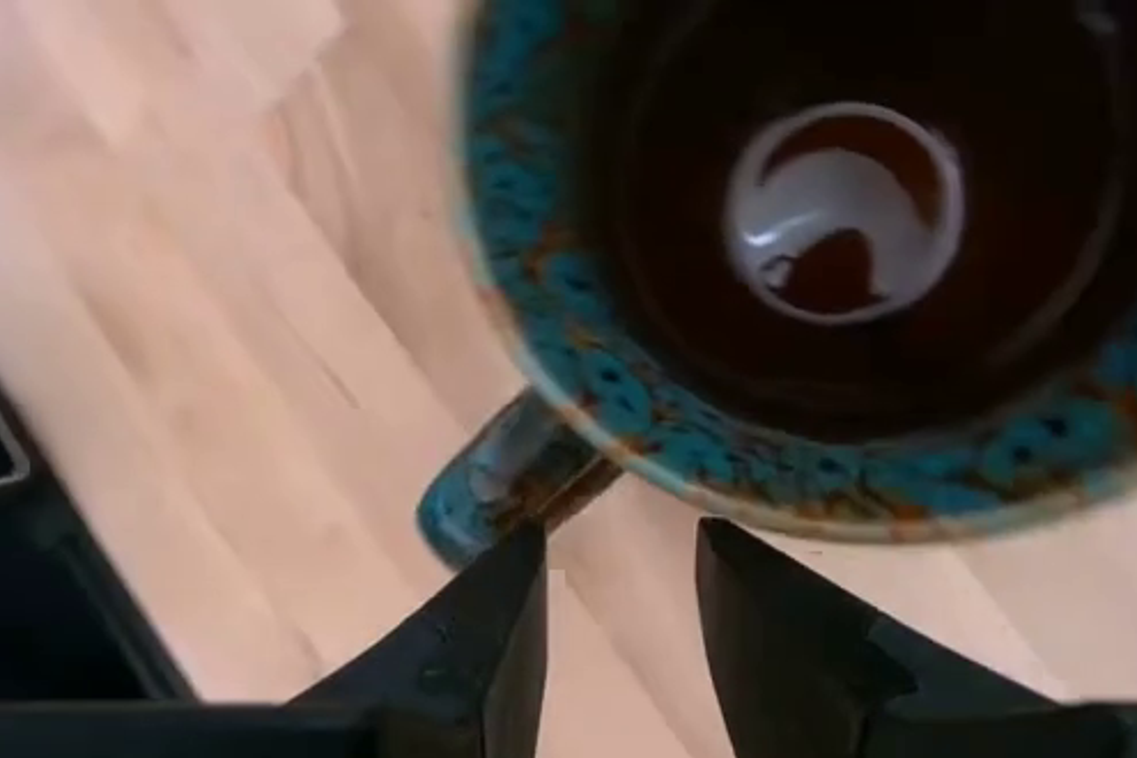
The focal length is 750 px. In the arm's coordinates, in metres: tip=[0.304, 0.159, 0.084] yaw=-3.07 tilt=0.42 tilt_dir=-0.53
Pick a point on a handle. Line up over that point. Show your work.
Handle: at (527, 474)
Where the gripper would land: (722, 448)
Error right in the picture: about -0.013 m
Error up in the picture: about 0.011 m, after correcting for the viewing angle (in raw pixels, the point is below the landing spot)
Picture right, in the arm's axes = (cos(yaw), sin(yaw)) = (cos(-3.07), sin(-3.07)) = (-0.997, -0.072)
Picture up, in the arm's axes = (-sin(yaw), cos(yaw)) = (0.072, -0.997)
Move = error right * picture right + error up * picture up = -0.013 * (-0.997, -0.072) + 0.011 * (0.072, -0.997) = (0.014, -0.010) m
Target = tip + move = (0.304, 0.159) + (0.014, -0.010) = (0.318, 0.149) m
Distance to move = sqrt(0.014^2 + (-0.010)^2) = 0.017 m
Lined up already (within 0.02 m)? 0.017 < 0.02, so yes
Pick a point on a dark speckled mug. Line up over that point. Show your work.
Dark speckled mug: at (648, 437)
Where the gripper would land: (722, 448)
Error right in the picture: about 0.006 m, after correcting for the viewing angle (in raw pixels, the point is left of the landing spot)
Error up in the picture: about 0.019 m
Picture right, in the arm's axes = (cos(yaw), sin(yaw)) = (cos(-3.07), sin(-3.07)) = (-0.997, -0.072)
Picture up, in the arm's axes = (-sin(yaw), cos(yaw)) = (0.072, -0.997)
Move = error right * picture right + error up * picture up = 0.006 * (-0.997, -0.072) + 0.019 * (0.072, -0.997) = (-0.005, -0.019) m
Target = tip + move = (0.304, 0.159) + (-0.005, -0.019) = (0.299, 0.140) m
Distance to move = sqrt((-0.005)^2 + (-0.019)^2) = 0.01965 m
Lined up already (within 0.02 m)? 0.01965 < 0.02, so yes
